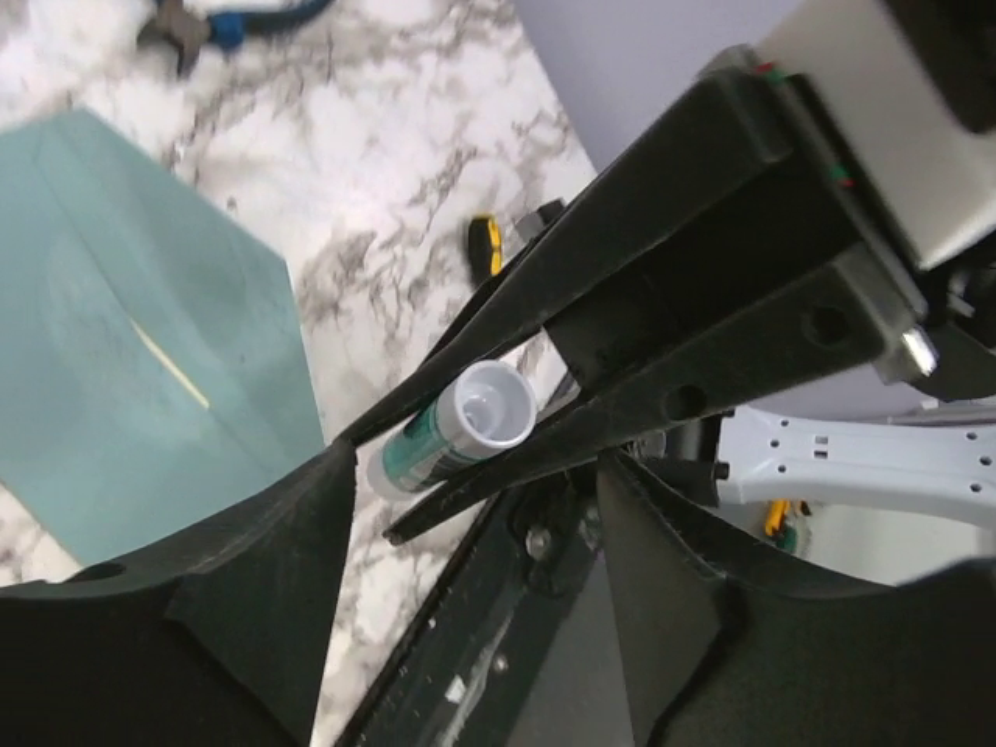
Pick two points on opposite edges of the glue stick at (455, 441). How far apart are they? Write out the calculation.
Real size ≈ 1.7 cm
Endpoints: (426, 408), (474, 462)
Size in the image = sqrt((474 - 426)^2 + (462 - 408)^2) = 72 px
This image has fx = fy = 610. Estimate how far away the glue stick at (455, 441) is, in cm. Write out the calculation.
Depth = focal length * real size / size in the image = 610 * 1.7 / 72 = 14.4 cm
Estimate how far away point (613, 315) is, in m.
0.17
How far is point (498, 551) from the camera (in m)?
0.48
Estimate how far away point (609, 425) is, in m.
0.14
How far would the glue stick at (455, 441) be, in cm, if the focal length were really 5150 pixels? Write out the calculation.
Depth = focal length * real size / size in the image = 5150 * 1.7 / 72 = 121.6 cm
